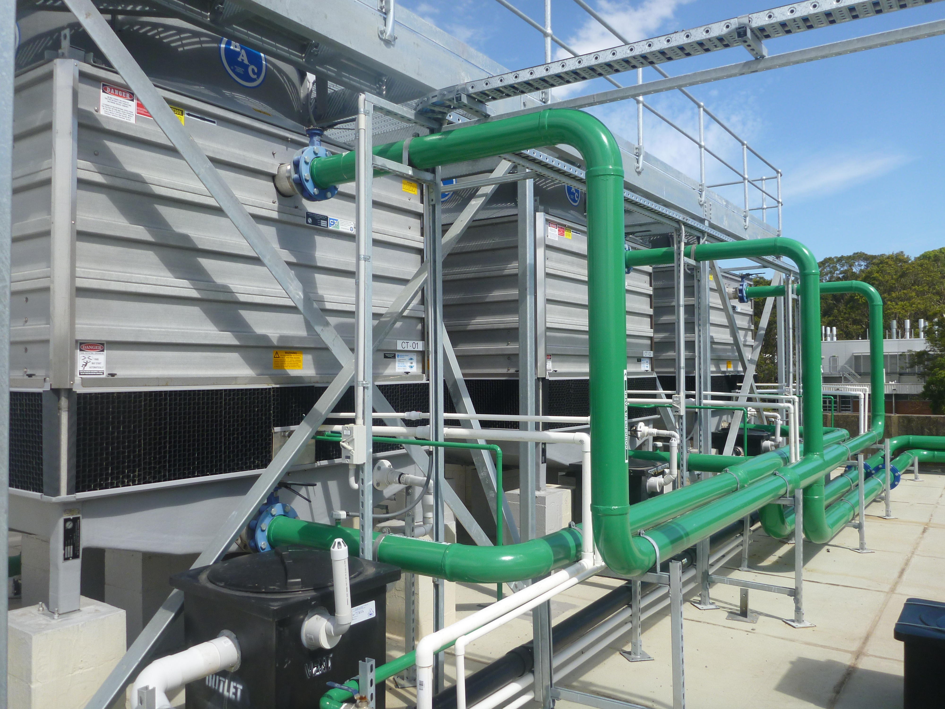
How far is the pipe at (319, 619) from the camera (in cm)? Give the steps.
Opposite edges: (346, 544), (308, 648)
Physical span: about 39.0 cm
Span in pixels = sqrt((346 - 308)^2 + (648 - 544)^2) = 111 px
Focal length: about 760 px
Distance = focal length * physical span / span in pixels = 760 * 39.0 / 111 = 267.0 cm
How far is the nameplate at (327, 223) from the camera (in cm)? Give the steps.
Opposite edges: (305, 217), (355, 228)
Physical span: about 30.1 cm
Span in pixels = sqrt((355 - 305)^2 + (228 - 217)^2) = 51 px
Distance = focal length * physical span / span in pixels = 760 * 30.1 / 51 = 448.5 cm
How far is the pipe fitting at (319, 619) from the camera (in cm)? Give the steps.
Opposite edges: (344, 542), (306, 647)
Physical span: about 39.3 cm
Span in pixels = sqrt((344 - 306)^2 + (647 - 542)^2) = 112 px
Distance = focal length * physical span / span in pixels = 760 * 39.3 / 112 = 266.7 cm
